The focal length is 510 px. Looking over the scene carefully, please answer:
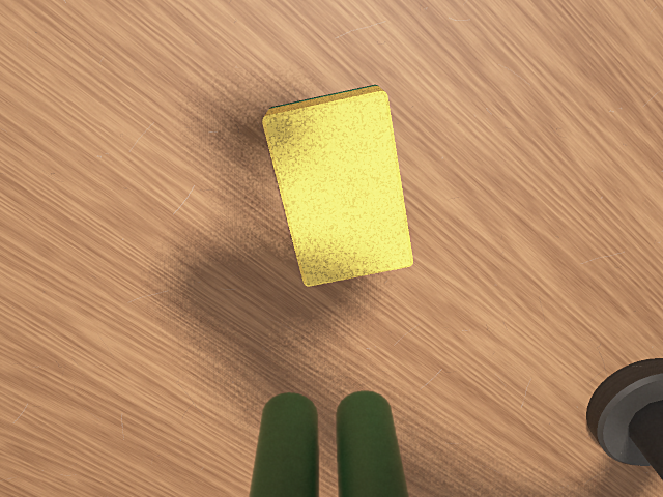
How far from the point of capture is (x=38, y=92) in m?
0.295

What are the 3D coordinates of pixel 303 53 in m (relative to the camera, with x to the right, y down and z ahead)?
(-0.016, -0.112, 0.290)

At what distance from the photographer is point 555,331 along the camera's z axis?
37.0cm

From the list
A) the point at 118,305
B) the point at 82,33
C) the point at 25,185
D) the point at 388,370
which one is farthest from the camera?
the point at 388,370

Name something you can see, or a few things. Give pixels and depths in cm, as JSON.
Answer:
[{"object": "sponge", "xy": [340, 184], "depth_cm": 28.4}]

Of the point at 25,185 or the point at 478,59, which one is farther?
the point at 25,185

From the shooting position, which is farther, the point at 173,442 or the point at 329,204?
the point at 173,442

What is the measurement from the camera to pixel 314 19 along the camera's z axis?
284 millimetres

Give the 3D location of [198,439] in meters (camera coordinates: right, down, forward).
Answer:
(-0.105, 0.151, 0.401)

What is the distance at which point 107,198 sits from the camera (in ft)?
1.055

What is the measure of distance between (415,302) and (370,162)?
0.400ft

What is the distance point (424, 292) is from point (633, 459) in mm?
219

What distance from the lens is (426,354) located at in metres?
0.375

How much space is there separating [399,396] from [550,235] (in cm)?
16.2

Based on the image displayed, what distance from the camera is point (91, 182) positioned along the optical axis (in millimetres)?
317

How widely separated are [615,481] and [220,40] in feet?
1.513

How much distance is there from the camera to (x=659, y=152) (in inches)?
12.54

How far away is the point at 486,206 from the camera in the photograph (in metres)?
0.330
